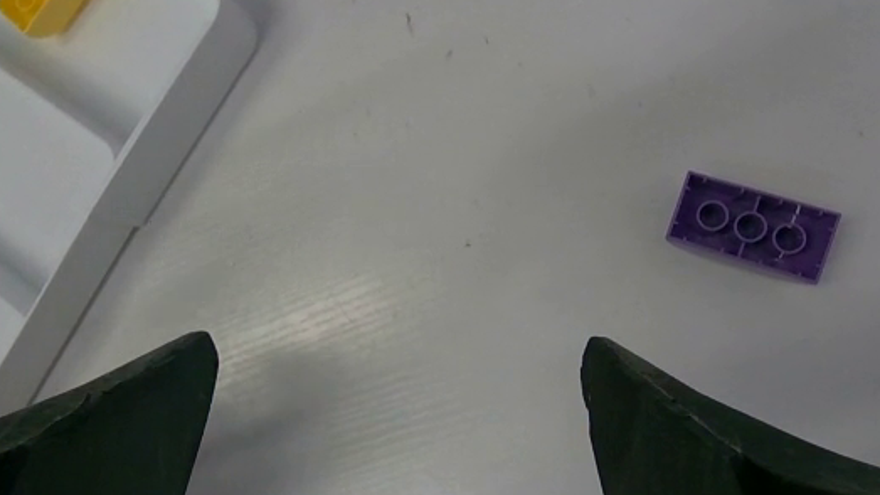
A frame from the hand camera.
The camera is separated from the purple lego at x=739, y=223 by 0.287 m.
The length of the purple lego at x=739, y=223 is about 0.063 m.
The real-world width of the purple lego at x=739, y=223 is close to 0.030 m.
